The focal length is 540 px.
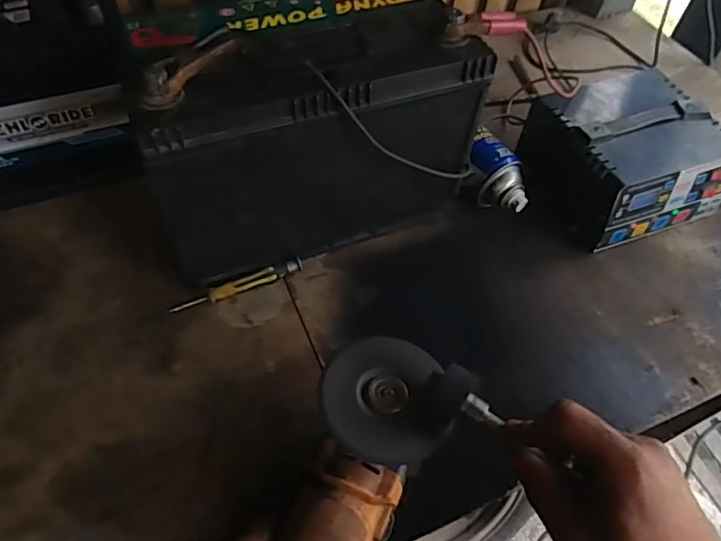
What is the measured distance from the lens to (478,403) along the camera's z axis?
361mm

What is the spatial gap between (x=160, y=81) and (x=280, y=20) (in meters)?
0.141

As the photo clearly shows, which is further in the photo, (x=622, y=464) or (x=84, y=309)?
(x=84, y=309)

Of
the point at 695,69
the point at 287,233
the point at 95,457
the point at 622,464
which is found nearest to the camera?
the point at 622,464

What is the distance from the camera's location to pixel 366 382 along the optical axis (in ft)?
1.278

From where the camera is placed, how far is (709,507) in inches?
47.72

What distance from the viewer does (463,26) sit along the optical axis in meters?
0.453

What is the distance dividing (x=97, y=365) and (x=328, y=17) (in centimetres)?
38.0

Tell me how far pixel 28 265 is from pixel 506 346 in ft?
1.638

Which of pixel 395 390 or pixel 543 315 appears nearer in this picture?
pixel 395 390

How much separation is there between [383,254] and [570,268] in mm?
197

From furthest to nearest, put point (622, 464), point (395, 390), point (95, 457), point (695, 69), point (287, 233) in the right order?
point (695, 69)
point (287, 233)
point (95, 457)
point (395, 390)
point (622, 464)

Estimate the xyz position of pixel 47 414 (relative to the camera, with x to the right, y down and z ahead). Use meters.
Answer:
(-0.270, 0.124, 0.452)

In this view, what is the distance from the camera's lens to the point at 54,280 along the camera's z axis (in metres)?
0.539

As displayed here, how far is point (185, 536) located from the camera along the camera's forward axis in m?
0.405

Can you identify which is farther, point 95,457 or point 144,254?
point 144,254

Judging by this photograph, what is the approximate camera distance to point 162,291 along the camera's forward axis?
0.531 meters

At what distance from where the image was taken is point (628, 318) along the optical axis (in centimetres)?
54.8

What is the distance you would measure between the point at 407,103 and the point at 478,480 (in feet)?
1.032

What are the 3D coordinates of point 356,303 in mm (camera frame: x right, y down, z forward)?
(-5, 33, 539)

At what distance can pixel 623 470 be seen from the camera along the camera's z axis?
29.7cm

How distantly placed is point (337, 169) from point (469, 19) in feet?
0.554

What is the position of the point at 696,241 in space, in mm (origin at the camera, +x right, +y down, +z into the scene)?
(375, -33, 616)
